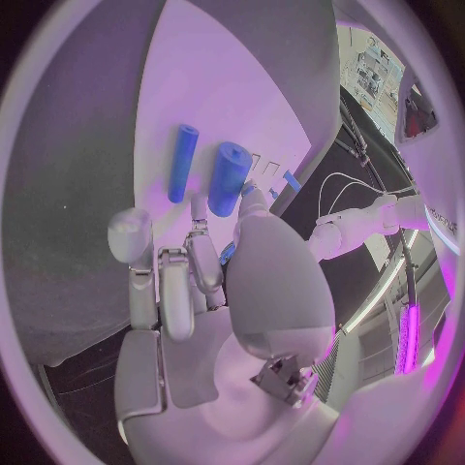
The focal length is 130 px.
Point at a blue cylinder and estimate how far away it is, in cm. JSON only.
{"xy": [188, 136], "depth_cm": 7.2}
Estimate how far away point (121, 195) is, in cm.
8.1
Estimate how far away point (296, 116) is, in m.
0.15
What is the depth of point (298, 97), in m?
0.13
